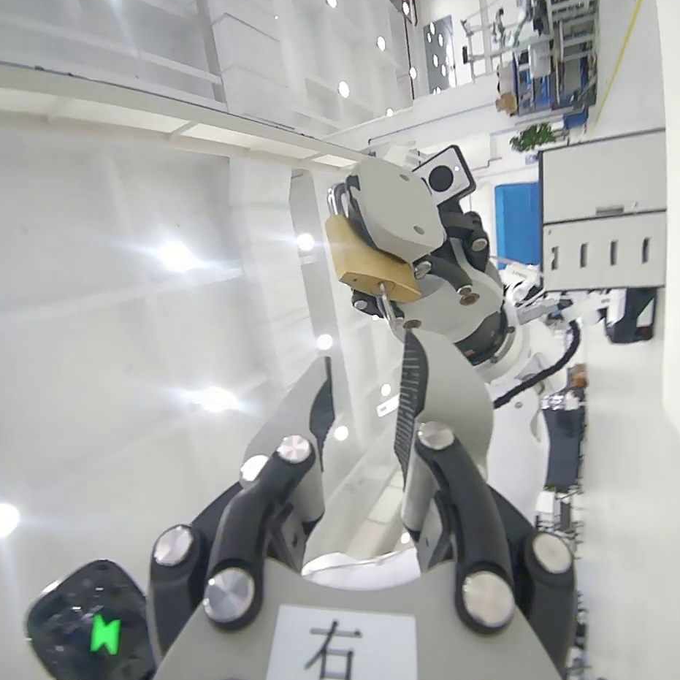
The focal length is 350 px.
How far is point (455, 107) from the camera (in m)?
5.029
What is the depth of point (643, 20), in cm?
237.0
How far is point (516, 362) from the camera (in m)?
0.274
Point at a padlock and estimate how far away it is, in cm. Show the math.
Location: (369, 265)
Edges: (351, 288), (378, 251)
Apparent size = √((378 - 351)² + (288 - 251)²) = 46 px
Actual size ≈ 2.1 cm
Distance = focal length × actual size / apparent size = 350 × 2.1 / 46 = 16.0 cm
